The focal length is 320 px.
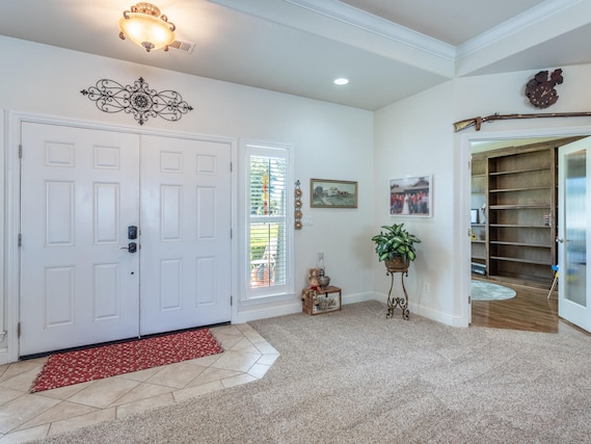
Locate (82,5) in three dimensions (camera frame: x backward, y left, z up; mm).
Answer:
(-2381, 1552, 1576)

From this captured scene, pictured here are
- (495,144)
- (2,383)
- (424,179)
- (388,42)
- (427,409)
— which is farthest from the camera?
(495,144)

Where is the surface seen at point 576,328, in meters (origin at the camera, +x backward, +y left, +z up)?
(-3.51, -3.10, -1.17)

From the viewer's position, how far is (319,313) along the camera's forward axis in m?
4.05

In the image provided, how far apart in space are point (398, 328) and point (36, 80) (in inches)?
167

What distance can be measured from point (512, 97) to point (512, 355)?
2.61m

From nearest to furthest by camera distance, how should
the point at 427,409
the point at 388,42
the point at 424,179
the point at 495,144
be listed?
1. the point at 427,409
2. the point at 388,42
3. the point at 424,179
4. the point at 495,144

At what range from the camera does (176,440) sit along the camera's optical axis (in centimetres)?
180

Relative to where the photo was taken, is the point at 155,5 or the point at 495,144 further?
the point at 495,144

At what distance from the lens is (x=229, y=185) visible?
3.69 m

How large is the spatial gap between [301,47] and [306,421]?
2.93m

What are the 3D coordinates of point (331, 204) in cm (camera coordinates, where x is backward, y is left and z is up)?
(-438, -50, 24)

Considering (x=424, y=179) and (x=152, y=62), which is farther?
(x=424, y=179)

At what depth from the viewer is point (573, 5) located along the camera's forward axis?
101 inches

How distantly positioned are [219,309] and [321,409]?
191 cm

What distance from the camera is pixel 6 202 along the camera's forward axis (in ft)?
9.15

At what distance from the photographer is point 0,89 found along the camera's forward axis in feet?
9.12

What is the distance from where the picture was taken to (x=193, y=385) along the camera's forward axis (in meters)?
2.40

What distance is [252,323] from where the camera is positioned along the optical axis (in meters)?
3.73

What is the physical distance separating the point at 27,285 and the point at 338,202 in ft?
11.2

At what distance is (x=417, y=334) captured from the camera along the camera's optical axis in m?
3.37

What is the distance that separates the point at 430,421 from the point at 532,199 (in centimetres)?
550

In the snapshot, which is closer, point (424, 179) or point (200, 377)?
point (200, 377)
